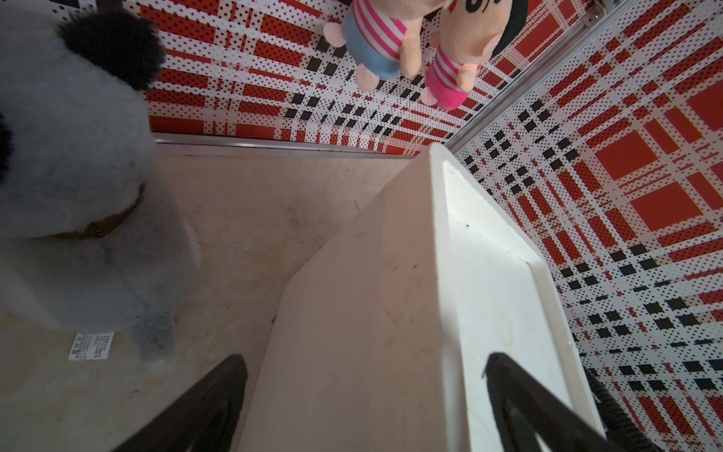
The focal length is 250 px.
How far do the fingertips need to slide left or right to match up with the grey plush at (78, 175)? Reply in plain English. Estimate: 6.2 inches to the left.
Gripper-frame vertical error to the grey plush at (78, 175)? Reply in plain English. Approximately 1.9 inches up.
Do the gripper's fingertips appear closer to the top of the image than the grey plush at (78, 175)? No.
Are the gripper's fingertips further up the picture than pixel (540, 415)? Yes.
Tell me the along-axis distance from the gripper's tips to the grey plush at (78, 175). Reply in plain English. That'd be 2.8 inches.
